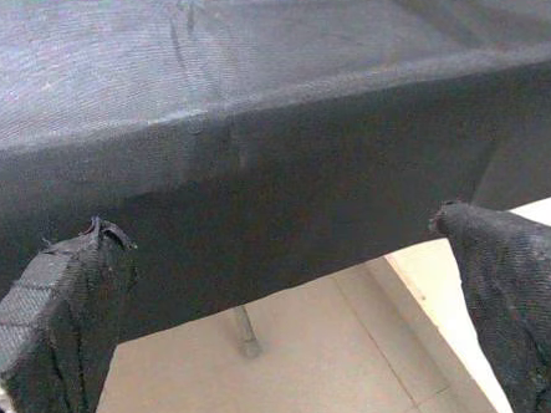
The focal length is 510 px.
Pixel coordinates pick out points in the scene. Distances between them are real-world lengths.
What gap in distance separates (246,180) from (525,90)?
165 millimetres

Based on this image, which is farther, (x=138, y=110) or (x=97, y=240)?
(x=138, y=110)

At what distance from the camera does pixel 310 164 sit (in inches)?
9.50

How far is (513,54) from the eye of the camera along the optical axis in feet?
0.893

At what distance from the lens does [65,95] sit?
0.205m

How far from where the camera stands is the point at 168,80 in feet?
0.721

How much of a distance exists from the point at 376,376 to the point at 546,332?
82.2 centimetres

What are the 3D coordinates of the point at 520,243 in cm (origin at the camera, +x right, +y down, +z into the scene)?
(3.9, 0.6, 8.2)

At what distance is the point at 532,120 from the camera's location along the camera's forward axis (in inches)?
11.63

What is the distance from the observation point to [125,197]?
0.208 metres

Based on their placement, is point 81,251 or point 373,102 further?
point 373,102

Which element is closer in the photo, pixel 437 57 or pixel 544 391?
pixel 544 391

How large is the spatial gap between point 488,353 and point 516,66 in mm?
224

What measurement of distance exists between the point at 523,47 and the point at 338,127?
12.4 cm

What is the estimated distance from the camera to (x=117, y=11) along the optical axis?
246mm

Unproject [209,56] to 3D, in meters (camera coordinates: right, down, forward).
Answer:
(-0.031, -0.071, 0.234)

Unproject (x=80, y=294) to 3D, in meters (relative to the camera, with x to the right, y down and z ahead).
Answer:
(-0.030, 0.014, 0.078)

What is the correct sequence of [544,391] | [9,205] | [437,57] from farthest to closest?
[437,57] > [9,205] > [544,391]

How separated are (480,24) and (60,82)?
0.229m

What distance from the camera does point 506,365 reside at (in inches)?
3.33

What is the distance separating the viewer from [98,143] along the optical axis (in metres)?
0.197

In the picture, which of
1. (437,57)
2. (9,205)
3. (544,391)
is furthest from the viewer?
(437,57)
